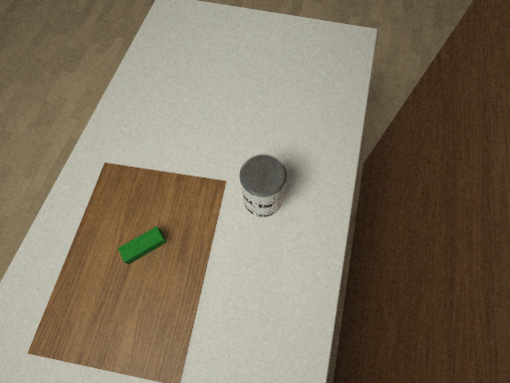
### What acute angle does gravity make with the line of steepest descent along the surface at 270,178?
90 degrees

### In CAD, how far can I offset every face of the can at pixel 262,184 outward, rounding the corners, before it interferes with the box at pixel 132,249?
15.4 cm

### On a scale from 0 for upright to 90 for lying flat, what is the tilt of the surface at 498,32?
0 degrees

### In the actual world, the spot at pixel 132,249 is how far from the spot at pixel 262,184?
25.1 cm

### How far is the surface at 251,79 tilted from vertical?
90 degrees

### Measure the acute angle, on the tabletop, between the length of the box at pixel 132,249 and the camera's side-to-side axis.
32 degrees

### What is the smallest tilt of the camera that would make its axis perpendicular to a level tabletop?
22 degrees

